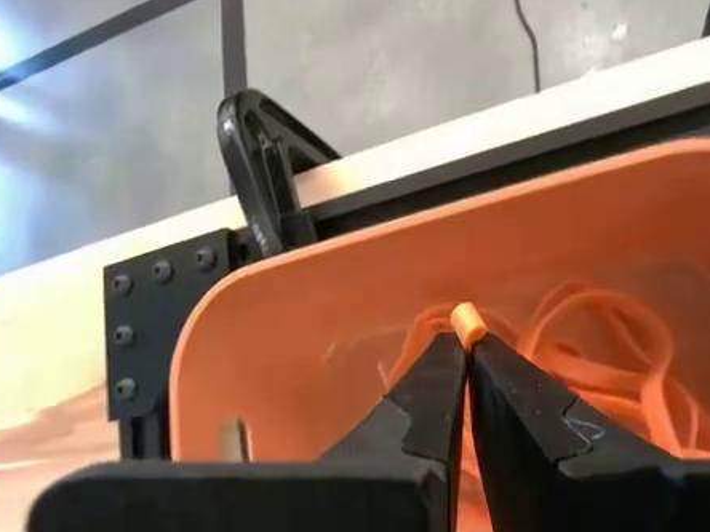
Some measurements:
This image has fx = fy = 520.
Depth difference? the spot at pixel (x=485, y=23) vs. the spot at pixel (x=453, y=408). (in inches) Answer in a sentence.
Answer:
The spot at pixel (x=485, y=23) is 40 inches farther back.
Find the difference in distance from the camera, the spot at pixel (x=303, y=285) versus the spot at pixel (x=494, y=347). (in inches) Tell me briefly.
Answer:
About 2 inches further away.
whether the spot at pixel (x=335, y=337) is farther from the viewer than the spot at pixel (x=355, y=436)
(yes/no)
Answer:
Yes.
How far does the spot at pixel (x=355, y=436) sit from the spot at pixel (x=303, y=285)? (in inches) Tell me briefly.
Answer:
Looks like 3 inches.
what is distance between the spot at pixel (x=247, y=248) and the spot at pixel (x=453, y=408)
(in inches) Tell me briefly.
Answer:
Close to 5 inches.
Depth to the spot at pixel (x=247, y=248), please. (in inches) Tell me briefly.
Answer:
About 8 inches.
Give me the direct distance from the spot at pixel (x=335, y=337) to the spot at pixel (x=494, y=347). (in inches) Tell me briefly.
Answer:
3 inches
